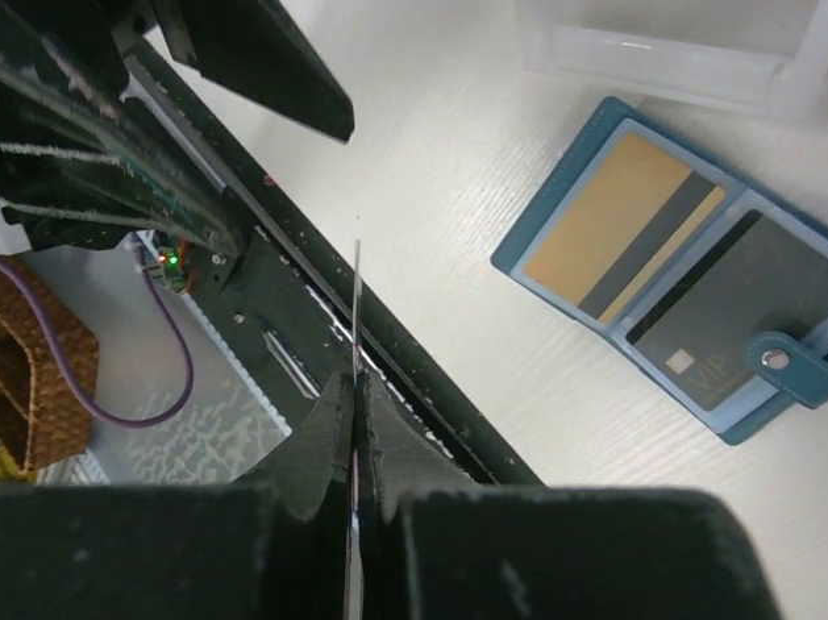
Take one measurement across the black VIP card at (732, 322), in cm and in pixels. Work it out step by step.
Real span: about 8.4 cm
Endpoints: (673, 382), (809, 246)
Span in the image = sqrt((809 - 673)^2 + (382 - 246)^2) = 192 px
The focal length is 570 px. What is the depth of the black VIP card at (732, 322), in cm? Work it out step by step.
Distance from the camera = focal length * real span / span in the image = 570 * 8.4 / 192 = 24.9 cm
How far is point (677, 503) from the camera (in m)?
0.034
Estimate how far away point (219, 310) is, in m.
0.515
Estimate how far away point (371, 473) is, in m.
0.083
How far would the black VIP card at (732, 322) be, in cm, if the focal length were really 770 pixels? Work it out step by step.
Distance from the camera = focal length * real span / span in the image = 770 * 8.4 / 192 = 33.7 cm
